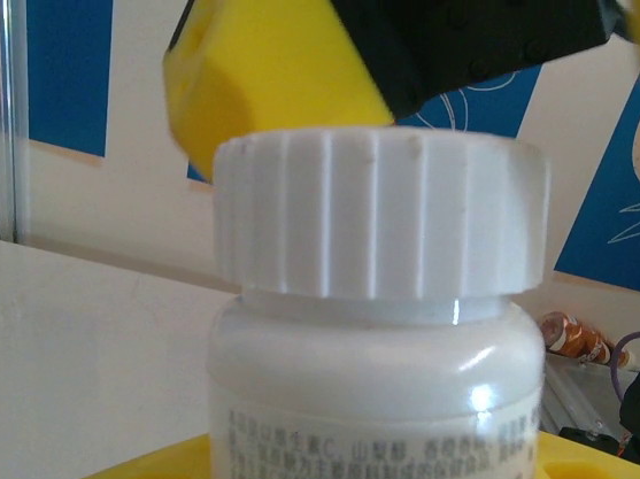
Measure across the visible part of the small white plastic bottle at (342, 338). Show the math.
True size: about 4.3 cm
Edges: (211, 337), (543, 341)
Apparent size = sqrt((543 - 211)^2 + (341 - 337)^2) = 332 px
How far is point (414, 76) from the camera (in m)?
0.140
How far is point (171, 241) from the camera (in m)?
0.643
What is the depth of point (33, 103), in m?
0.576
